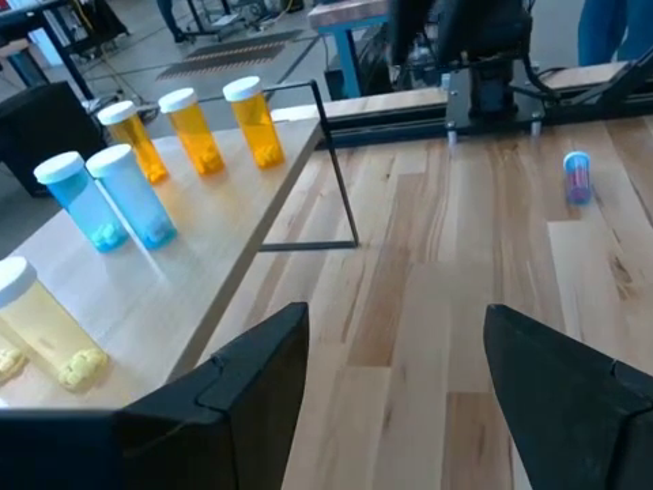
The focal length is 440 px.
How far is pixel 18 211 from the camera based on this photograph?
3.028m

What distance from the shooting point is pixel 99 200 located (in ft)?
0.982

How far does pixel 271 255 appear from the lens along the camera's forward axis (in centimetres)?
50.5

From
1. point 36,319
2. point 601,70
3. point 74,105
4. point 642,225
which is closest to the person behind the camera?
point 36,319

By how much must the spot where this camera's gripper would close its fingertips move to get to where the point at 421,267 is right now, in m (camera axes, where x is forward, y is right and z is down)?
(0.316, 0.073, 0.002)

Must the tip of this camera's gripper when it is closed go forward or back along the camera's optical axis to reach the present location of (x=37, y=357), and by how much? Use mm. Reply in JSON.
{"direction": "forward", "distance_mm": 98}

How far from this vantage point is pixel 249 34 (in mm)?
4851

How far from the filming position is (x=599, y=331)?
0.315 meters

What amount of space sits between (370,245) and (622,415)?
0.414 metres

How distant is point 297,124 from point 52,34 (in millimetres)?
4149

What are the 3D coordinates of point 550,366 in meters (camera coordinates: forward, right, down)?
(0.074, 0.040, 0.022)

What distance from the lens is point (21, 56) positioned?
343.2 centimetres

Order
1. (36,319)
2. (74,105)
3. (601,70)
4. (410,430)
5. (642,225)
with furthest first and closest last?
(74,105) > (601,70) > (642,225) > (410,430) > (36,319)

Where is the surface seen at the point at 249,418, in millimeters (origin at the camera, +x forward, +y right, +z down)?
(64, -11, 25)

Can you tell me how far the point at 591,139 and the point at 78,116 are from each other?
3.445 metres

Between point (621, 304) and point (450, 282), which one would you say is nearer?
point (621, 304)

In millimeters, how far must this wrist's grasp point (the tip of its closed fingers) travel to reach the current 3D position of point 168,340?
152

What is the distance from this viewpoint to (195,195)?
0.336 m

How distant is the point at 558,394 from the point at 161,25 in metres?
6.249

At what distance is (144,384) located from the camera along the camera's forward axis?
0.204 m

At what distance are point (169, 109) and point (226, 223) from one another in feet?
0.331

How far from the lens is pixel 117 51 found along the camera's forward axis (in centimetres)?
526.0

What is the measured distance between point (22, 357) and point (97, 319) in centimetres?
3.8

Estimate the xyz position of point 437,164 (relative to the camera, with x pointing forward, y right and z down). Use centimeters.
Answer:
(56.1, 14.4, -10.4)

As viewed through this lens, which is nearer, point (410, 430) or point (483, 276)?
point (410, 430)

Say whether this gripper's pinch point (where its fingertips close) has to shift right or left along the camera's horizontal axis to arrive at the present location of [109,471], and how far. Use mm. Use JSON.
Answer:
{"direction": "left", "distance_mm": 37}
